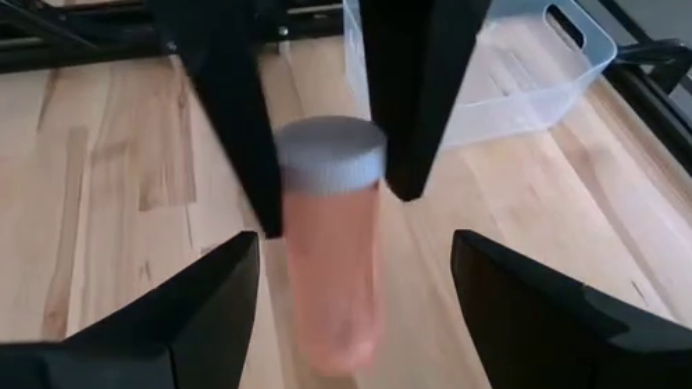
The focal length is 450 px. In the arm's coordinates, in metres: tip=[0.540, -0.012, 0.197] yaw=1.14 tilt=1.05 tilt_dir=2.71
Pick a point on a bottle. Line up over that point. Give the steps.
Bottle: pixel (332, 149)
Spot straight below the gripper: (361, 246)
Error right in the image ≈ -0.008 m
Error up in the image ≈ 0.012 m
Image right, in the arm's axes = (cos(yaw), sin(yaw)) = (cos(1.14), sin(1.14)) = (0.418, 0.909)
Image up, in the arm's axes = (-sin(yaw), cos(yaw)) = (-0.909, 0.418)
Move = error right * image right + error up * image up = -0.008 * (0.418, 0.909) + 0.012 * (-0.909, 0.418) = (-0.014, -0.002) m
Goal = tip + move = (0.540, -0.012) + (-0.014, -0.002) = (0.526, -0.014) m
Distance to move = sqrt((-0.014)^2 + (-0.002)^2) = 0.014 m
Already lined up (within 0.02 m)? 0.014 < 0.02, so yes
